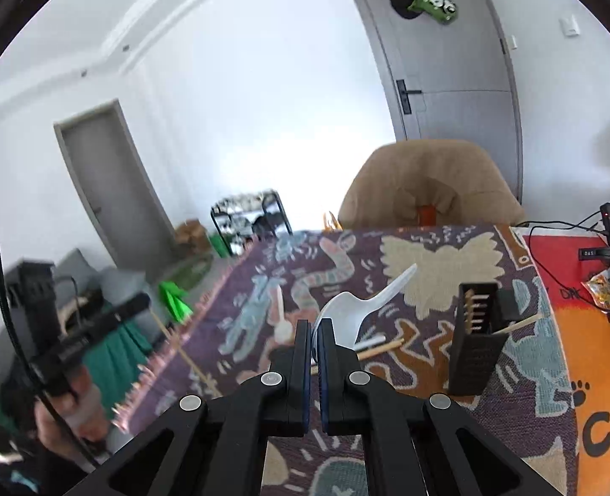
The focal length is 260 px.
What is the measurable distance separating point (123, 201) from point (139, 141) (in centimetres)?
73.4

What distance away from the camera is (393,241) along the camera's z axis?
0.566m

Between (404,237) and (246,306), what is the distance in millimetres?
379

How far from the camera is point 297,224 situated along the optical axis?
2265 millimetres

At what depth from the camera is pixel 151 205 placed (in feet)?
8.119

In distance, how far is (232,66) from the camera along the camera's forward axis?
1.589 metres

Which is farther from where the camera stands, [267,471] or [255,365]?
[255,365]

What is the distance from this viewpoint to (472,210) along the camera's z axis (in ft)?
1.896

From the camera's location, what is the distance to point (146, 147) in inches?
92.47

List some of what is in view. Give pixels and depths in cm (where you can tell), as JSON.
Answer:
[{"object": "tabletop", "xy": [520, 427]}, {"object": "black utensil holder", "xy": [477, 343], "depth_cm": 18.6}, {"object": "white plastic spoon", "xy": [353, 309]}]

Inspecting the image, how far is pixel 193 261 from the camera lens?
2.658 m

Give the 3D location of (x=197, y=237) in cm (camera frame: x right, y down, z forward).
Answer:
(-113.8, -12.3, 259.8)

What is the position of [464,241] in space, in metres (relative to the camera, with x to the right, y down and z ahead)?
(0.336, -0.019, 0.479)

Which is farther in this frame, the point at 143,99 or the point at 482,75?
the point at 143,99

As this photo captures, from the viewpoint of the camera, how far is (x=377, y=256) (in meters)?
0.535

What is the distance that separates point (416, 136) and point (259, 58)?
1.236 m

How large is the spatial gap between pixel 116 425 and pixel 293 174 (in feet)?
6.325

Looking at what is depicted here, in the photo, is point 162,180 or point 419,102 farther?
point 162,180
